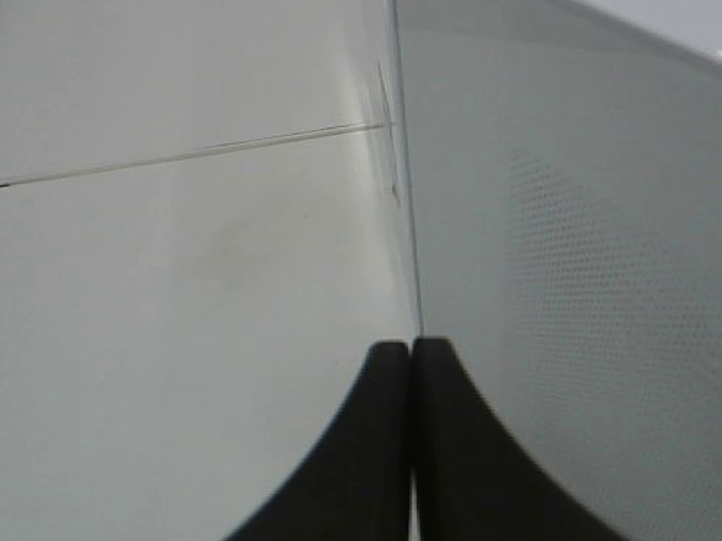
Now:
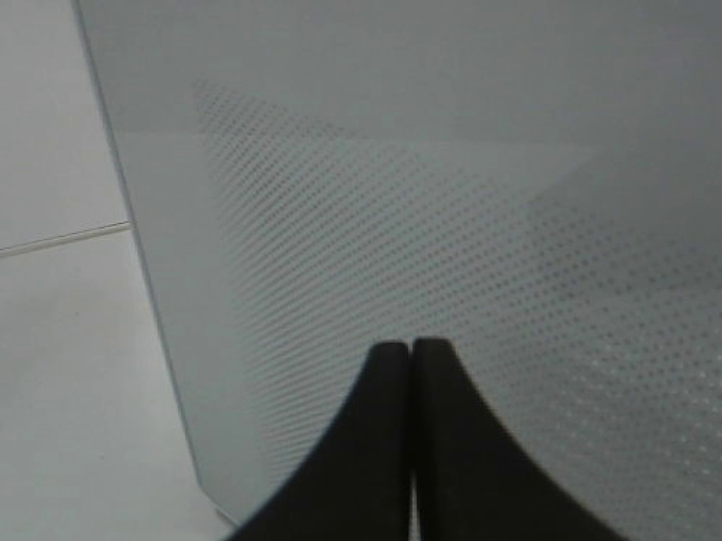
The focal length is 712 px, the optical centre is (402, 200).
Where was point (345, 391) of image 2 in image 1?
[592, 410]
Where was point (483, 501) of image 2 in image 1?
on the gripper
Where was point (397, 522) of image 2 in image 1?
on the gripper
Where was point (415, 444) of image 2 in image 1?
on the gripper
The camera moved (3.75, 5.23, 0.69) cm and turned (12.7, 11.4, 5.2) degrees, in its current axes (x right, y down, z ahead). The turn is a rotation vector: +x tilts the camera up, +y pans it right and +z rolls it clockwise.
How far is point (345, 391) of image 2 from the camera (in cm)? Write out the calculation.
Same point in image 1: (592, 410)
Lens distortion: small
Corrected for the turn = (592, 410) rotated by (-12.7, -11.4, -5.2) degrees = (483, 572)
Parallax in y = 572 − 391 = 181 px
Pixels from centre = 572 − 200 = 372 px
Depth = (focal length × move down − pixels from centre × move ahead) ÷ parallax = (712 × 5.23 − 372 × 0.69) ÷ 181 = (3723.76 − 256.68) ÷ 181 = 3467.08 ÷ 181 = 19.2 cm
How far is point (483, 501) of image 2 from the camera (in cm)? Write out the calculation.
Same point in image 1: it moves with the camera, so can't triangulate
Depth ≈ 7.3 cm
